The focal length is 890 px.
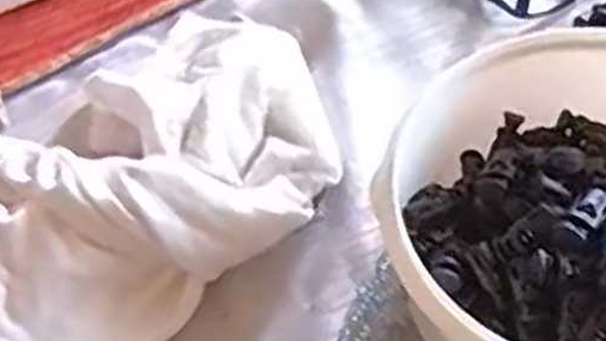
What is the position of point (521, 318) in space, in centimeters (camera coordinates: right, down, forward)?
(8.1, 5.5, 32.9)

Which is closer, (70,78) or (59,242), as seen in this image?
(59,242)

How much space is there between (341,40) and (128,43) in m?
0.119

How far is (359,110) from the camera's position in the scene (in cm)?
45.8

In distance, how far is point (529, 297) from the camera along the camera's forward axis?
331 mm

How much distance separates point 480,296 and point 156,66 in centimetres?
20.7

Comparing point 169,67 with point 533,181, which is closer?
point 533,181

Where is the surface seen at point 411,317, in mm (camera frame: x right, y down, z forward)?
(47, 64, 385)

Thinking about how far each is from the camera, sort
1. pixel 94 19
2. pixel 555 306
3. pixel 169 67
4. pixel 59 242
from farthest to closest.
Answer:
pixel 94 19 > pixel 169 67 > pixel 59 242 > pixel 555 306

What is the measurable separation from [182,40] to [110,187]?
12.5cm

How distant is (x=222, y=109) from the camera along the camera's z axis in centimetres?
38.5

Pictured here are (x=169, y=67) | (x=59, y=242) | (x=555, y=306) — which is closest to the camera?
(x=555, y=306)

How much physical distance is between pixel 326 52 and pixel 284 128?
0.080 m

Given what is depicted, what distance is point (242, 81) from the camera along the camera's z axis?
0.392 metres

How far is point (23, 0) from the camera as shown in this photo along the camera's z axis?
0.525 metres

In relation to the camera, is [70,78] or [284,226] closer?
[284,226]

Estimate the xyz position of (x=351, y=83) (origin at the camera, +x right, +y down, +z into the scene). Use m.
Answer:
(0.025, -0.045, 0.462)

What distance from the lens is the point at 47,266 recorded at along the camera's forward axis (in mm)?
360

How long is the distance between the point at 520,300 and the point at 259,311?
12.1cm

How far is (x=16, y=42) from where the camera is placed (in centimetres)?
50.8

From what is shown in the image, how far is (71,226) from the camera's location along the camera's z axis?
362 millimetres

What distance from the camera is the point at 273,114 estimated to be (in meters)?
0.403

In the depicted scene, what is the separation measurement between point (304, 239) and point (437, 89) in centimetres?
9.9
